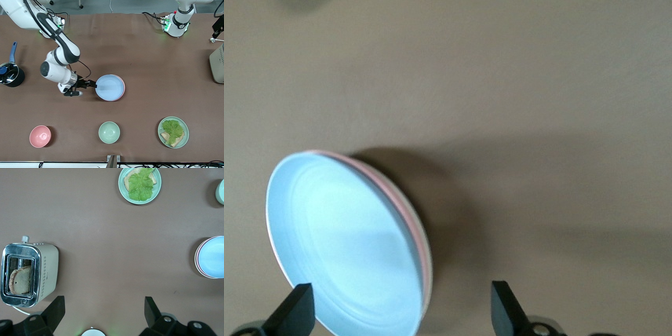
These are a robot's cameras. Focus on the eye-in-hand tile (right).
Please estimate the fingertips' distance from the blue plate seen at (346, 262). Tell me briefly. About 15.3cm.
